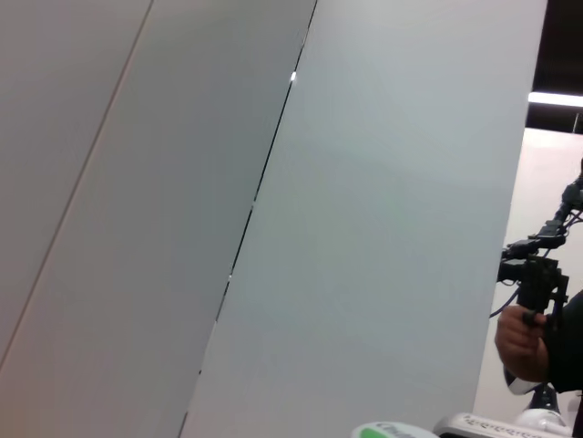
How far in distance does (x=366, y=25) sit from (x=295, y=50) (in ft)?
0.449

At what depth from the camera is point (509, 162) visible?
2.865 ft

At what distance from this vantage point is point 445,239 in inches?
33.69

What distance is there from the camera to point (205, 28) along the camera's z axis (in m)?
0.680

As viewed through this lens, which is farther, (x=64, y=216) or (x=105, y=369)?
(x=105, y=369)

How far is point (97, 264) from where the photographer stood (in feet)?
1.890

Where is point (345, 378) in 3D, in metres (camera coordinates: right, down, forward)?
(0.089, 0.232, 0.824)

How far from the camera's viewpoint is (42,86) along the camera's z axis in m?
0.462

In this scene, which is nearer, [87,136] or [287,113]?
[87,136]

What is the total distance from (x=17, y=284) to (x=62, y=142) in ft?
0.422

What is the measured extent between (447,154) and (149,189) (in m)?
0.492

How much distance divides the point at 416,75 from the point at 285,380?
0.541 metres

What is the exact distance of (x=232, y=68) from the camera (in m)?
0.762

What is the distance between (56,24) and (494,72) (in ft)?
2.302

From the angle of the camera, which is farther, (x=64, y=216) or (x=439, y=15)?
(x=439, y=15)

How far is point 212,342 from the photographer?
87.2 cm

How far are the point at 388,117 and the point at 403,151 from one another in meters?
0.065

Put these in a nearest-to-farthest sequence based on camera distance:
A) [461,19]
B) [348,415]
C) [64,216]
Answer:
1. [64,216]
2. [348,415]
3. [461,19]

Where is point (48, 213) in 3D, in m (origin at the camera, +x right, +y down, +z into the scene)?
(-0.211, -0.008, 0.499)

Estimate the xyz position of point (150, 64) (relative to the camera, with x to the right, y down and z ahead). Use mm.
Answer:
(-143, -167, 592)

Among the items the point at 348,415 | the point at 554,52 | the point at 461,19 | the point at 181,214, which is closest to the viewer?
the point at 181,214

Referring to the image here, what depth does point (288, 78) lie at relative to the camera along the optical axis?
94.9cm

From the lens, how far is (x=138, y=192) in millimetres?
616
